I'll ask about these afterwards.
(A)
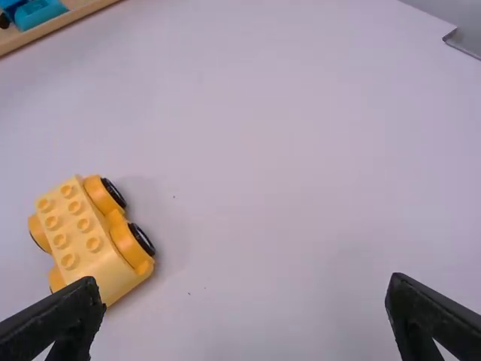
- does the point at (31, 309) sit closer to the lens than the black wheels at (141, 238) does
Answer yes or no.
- yes
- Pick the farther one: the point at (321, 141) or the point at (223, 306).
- the point at (321, 141)
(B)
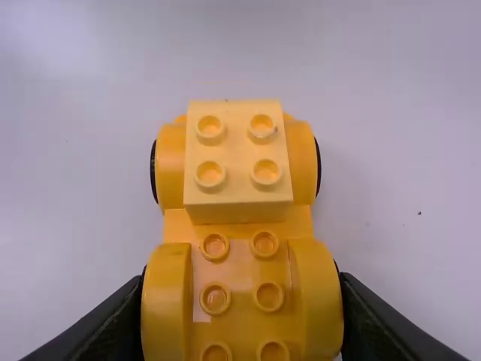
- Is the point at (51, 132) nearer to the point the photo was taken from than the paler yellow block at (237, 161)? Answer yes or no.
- no
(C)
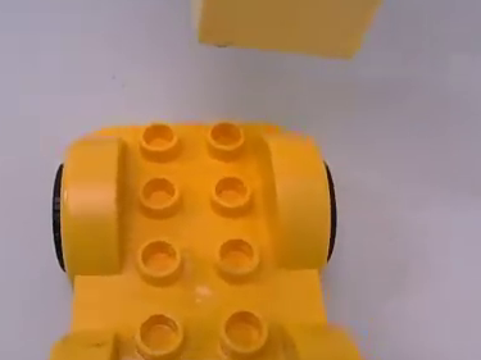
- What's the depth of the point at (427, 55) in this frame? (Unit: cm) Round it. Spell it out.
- eighteen centimetres
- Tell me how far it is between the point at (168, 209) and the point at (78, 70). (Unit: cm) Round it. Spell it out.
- eight centimetres
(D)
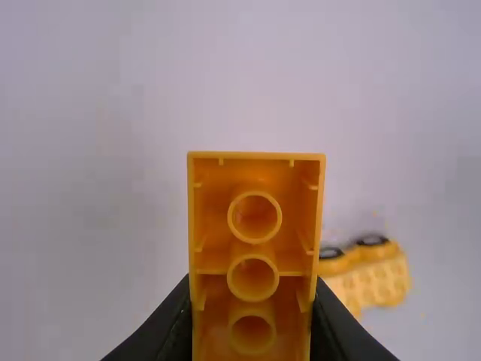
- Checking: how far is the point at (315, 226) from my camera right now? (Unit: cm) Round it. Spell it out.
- eight centimetres
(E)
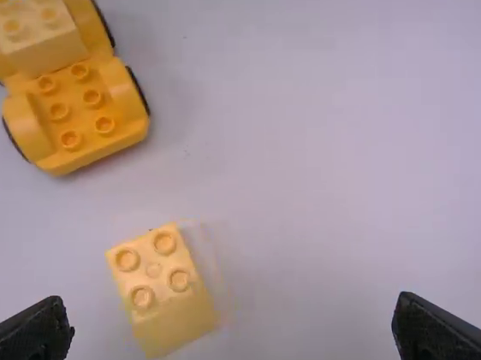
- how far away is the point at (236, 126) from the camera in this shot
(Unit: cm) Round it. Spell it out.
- eighteen centimetres
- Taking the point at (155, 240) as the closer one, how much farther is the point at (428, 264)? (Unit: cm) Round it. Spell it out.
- three centimetres
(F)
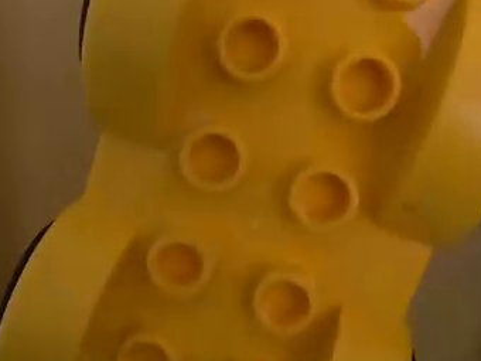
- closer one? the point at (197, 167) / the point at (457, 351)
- the point at (197, 167)
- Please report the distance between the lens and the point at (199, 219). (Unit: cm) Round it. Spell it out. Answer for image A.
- twenty-two centimetres
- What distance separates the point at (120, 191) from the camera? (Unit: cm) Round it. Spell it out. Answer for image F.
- seven centimetres
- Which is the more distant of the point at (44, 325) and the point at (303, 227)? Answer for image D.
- the point at (44, 325)
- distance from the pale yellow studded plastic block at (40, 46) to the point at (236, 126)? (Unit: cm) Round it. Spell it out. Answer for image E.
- ten centimetres
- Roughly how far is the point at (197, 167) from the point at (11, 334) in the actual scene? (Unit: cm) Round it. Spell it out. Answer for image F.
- three centimetres
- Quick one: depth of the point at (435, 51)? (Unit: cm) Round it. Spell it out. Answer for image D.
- thirty-two centimetres
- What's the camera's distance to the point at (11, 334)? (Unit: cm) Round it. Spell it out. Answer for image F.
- seven centimetres
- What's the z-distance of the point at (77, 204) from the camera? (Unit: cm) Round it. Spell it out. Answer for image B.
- thirteen centimetres
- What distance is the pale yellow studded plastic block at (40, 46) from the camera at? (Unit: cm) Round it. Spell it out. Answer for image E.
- fourteen centimetres
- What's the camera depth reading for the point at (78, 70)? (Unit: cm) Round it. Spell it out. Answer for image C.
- sixteen centimetres
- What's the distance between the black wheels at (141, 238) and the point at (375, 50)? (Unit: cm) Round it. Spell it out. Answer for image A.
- twenty-seven centimetres
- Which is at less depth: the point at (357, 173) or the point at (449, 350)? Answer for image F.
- the point at (357, 173)
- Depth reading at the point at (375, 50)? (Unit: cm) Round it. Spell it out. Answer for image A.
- twenty-nine centimetres
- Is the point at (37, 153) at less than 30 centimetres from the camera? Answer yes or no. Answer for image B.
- yes
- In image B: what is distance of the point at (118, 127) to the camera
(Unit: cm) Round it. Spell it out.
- fifteen centimetres
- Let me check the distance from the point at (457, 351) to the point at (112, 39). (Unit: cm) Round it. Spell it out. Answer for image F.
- eight centimetres
